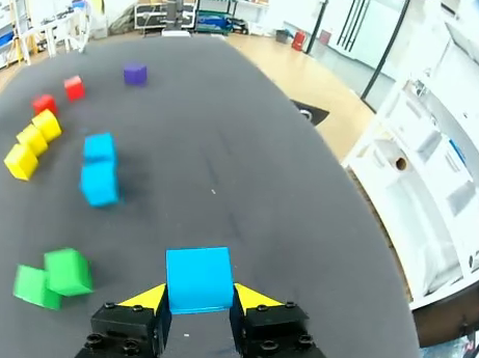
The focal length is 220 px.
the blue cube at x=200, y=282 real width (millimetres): 30
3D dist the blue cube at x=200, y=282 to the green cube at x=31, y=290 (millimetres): 145
